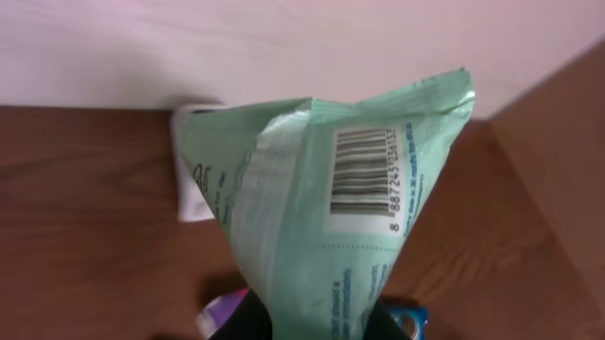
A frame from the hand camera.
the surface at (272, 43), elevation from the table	14.6 cm
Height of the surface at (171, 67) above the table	8.9 cm
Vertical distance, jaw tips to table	29.8 cm
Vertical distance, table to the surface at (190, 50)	11.8 cm
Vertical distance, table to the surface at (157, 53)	10.9 cm
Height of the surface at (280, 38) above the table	15.3 cm
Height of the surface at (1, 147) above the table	0.0 cm
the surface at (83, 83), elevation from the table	5.0 cm
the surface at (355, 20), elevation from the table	20.0 cm
